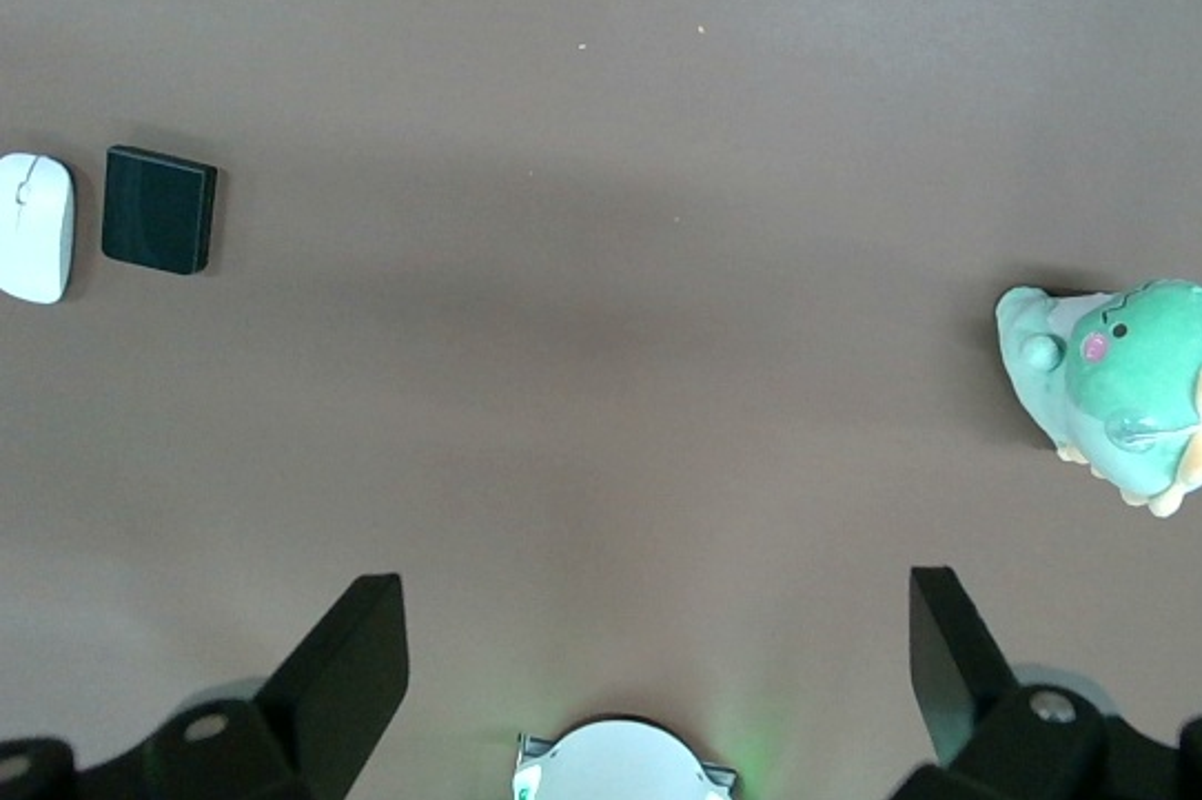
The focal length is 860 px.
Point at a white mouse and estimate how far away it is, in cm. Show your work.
Pixel: (36, 187)
Edges: (37, 156), (37, 302)
Size in pixels = 302 − 156 = 146 px
Physical size ≈ 11.2 cm
Distance from the camera = focal length × physical size ÷ size in pixels = 860 × 11.2 ÷ 146 = 66.0 cm
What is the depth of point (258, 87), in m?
0.61
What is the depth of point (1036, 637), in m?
0.69
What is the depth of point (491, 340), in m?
0.65
